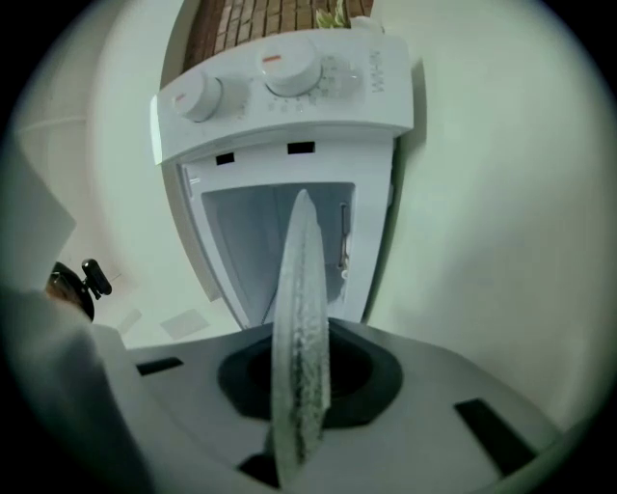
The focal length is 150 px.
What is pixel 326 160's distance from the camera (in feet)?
0.383

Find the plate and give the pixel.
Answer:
[301, 288]

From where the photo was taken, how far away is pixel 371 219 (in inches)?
5.47

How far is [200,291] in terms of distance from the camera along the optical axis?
0.598m

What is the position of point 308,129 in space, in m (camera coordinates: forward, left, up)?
(0.089, 0.002, 0.084)

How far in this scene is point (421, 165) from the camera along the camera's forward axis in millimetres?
92

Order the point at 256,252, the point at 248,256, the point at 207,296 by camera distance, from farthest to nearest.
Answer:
the point at 207,296
the point at 256,252
the point at 248,256

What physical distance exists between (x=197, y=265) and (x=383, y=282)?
72.7 cm

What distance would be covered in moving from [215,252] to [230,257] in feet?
0.100

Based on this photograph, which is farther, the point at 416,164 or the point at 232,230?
the point at 232,230

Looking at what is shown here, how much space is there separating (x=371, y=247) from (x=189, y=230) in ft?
2.264

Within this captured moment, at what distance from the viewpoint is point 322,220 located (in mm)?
411

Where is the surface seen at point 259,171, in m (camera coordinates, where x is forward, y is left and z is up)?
(0.127, 0.050, 0.072)

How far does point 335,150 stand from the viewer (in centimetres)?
11.1

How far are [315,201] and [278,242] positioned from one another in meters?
0.165

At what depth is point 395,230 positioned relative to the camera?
14.9 cm

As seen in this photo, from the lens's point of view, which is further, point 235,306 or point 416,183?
point 235,306

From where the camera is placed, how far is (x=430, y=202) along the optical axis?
0.087 meters
